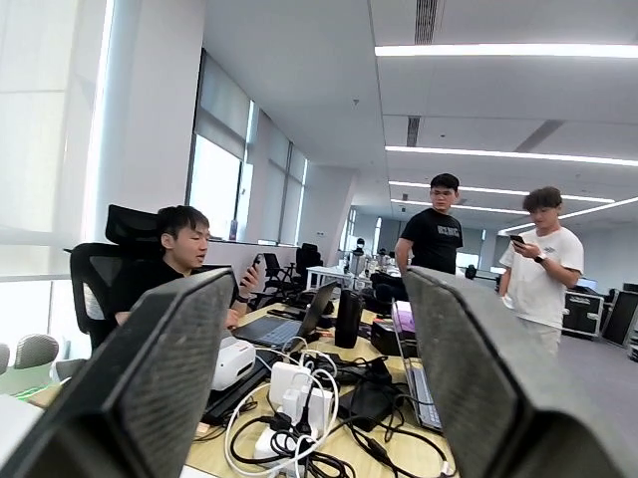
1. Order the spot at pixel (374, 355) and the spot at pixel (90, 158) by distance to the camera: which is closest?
the spot at pixel (374, 355)
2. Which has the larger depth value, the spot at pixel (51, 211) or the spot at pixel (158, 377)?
the spot at pixel (51, 211)
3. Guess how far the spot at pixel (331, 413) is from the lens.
24.2 inches
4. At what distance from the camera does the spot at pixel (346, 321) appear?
44.6 inches
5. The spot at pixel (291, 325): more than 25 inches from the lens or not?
yes
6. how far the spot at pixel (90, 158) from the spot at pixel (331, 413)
63.3 inches
